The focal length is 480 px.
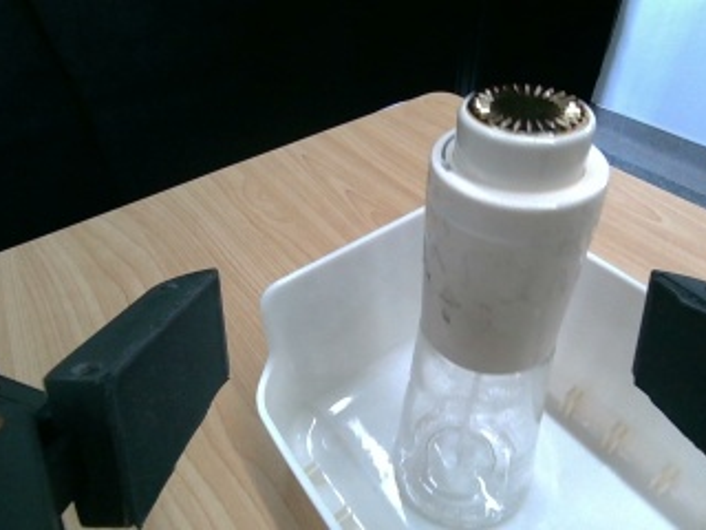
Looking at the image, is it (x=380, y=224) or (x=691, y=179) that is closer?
(x=380, y=224)

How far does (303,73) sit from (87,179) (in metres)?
0.56

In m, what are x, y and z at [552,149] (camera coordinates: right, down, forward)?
(0.043, -0.025, 0.100)

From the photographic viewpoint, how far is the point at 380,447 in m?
0.24

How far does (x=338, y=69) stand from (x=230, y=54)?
0.29 meters

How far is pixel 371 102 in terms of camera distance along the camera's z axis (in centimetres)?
137.7

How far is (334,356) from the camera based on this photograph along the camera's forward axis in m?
0.24

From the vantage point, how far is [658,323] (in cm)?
8.5

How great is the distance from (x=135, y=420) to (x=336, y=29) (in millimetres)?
1293

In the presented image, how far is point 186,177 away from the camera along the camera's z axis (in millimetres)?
1199

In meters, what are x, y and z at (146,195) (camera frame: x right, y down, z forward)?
(-0.486, -0.165, 1.168)

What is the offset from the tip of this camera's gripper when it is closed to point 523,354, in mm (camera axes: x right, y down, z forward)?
(33, 17, 24)

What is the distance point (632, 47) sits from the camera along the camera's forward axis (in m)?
1.47

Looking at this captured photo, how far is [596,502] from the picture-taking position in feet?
0.68

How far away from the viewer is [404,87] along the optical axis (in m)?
1.41

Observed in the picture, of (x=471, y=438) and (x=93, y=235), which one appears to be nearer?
(x=471, y=438)

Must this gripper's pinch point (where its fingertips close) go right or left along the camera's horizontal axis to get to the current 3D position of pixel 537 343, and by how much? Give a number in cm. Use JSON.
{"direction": "right", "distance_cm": 3.6}

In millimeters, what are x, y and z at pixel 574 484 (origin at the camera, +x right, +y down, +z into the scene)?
(102, 102, 213)

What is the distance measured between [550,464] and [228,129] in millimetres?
1132

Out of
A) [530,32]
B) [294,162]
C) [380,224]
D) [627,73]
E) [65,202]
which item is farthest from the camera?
[627,73]

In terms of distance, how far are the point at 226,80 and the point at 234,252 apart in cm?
90.0

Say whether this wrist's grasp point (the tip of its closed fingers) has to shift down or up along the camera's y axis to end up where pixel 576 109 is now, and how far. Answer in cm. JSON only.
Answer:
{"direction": "up", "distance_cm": 4.5}

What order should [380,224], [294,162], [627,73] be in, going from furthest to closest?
1. [627,73]
2. [294,162]
3. [380,224]

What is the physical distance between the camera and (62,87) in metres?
0.96

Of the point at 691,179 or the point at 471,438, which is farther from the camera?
the point at 691,179

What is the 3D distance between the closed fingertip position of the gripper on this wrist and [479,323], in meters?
0.03

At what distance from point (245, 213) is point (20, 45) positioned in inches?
31.36
